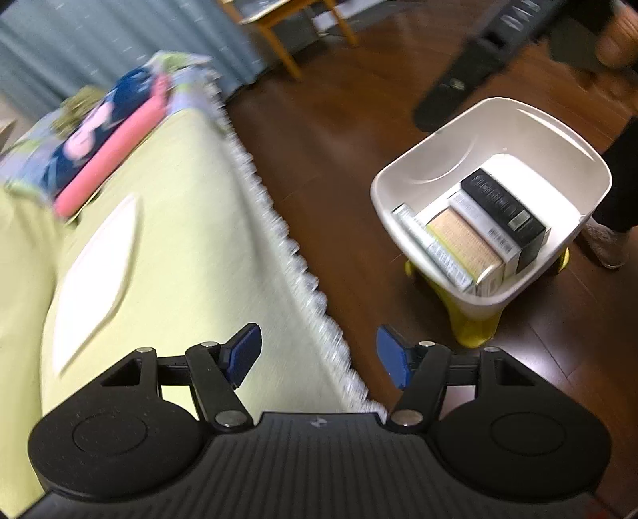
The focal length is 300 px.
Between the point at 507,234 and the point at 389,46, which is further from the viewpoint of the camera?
the point at 389,46

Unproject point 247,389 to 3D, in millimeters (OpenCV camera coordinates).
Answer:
(-55, 100, 211)

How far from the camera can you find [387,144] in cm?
80.1

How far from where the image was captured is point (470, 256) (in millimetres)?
310

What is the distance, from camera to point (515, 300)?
0.463 meters

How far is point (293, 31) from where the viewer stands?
1.390 m

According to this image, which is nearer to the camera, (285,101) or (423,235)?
(423,235)

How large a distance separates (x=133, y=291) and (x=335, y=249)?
0.499 m

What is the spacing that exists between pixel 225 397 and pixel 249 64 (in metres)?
1.836

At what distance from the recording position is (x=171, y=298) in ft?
0.873

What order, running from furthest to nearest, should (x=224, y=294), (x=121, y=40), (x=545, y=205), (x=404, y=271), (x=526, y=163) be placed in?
1. (x=121, y=40)
2. (x=404, y=271)
3. (x=526, y=163)
4. (x=545, y=205)
5. (x=224, y=294)

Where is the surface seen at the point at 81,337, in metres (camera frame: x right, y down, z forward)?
(-0.328, 0.107, 0.308)

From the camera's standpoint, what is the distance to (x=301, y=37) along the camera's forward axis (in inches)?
56.64

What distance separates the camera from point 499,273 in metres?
0.304

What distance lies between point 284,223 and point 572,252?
73.3cm

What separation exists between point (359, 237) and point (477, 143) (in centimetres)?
36.3

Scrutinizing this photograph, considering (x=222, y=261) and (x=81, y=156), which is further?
(x=81, y=156)

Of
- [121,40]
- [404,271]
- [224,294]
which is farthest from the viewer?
[121,40]

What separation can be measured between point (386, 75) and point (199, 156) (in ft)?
2.871

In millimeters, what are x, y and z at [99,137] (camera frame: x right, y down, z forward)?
(-631, -348, 636)

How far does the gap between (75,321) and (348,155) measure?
2.628 ft

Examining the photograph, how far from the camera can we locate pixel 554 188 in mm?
324

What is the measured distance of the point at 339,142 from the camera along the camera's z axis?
90.6cm
